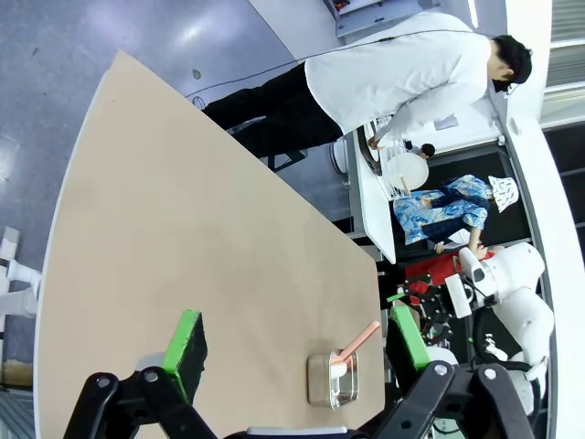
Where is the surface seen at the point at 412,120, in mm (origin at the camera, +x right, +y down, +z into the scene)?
(444, -384, 1128)

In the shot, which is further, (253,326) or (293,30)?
(293,30)

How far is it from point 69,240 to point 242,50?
2.514 meters

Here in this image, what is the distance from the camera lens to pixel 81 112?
42.34 inches

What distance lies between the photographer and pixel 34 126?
34.87 inches

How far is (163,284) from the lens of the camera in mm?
369

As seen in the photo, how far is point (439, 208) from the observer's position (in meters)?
2.004

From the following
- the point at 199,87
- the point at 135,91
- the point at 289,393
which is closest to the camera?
the point at 135,91

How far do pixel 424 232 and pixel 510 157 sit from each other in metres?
3.419

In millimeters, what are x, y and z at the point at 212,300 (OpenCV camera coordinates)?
(-109, 104, 441)

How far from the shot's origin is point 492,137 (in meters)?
4.311

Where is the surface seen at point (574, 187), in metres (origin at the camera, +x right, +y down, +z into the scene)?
(3.920, -0.509, 3.387)

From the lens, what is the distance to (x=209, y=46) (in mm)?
1955

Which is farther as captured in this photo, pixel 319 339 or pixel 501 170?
pixel 501 170

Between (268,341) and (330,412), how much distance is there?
12.26 inches

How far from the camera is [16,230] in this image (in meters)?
0.789

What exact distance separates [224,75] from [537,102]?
4.159 meters

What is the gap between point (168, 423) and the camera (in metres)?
0.073

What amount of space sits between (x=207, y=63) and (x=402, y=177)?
142.6 centimetres

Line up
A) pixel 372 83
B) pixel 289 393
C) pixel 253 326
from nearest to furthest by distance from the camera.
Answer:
pixel 253 326 → pixel 289 393 → pixel 372 83

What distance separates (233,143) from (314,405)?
52.9 cm

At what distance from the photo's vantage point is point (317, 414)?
63.3 cm

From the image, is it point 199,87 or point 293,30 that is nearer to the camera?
point 199,87
